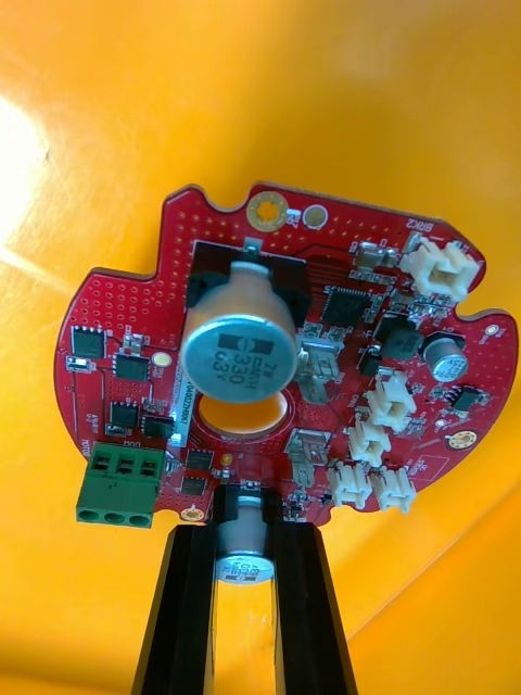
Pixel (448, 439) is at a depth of 4.2 inches.
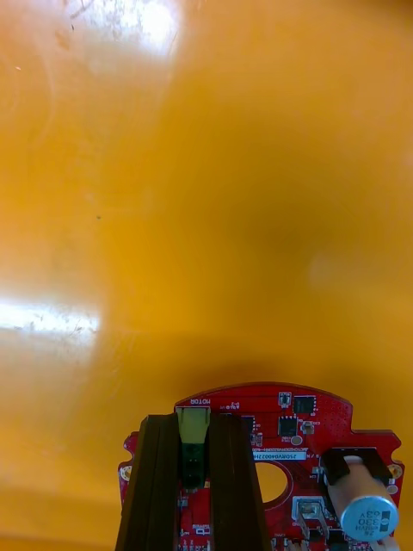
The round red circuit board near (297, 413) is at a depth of 4.3 inches.
